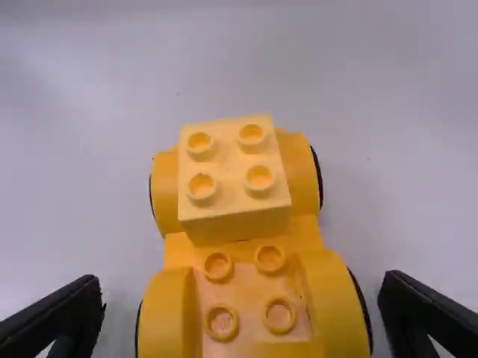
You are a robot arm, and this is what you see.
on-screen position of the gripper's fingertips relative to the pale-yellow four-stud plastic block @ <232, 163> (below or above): below
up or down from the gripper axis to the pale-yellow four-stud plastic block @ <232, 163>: up
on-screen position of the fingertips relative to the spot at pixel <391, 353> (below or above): above
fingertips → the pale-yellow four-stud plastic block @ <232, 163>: 4.1 centimetres
